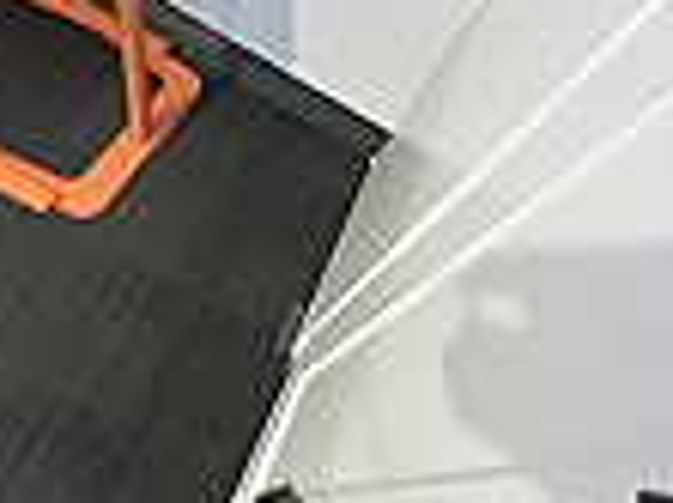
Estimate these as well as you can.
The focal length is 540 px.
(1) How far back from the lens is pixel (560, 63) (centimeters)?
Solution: The depth is 43.9 centimeters.
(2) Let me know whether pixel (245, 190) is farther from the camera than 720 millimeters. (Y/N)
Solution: Y.
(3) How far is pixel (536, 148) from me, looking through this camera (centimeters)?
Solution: Looks like 40.4 centimeters.
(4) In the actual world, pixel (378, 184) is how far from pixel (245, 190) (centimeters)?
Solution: I get 28.2 centimeters.
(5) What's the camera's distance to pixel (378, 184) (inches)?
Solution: It's 40.3 inches away.
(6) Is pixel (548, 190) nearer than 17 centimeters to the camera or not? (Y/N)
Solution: N.
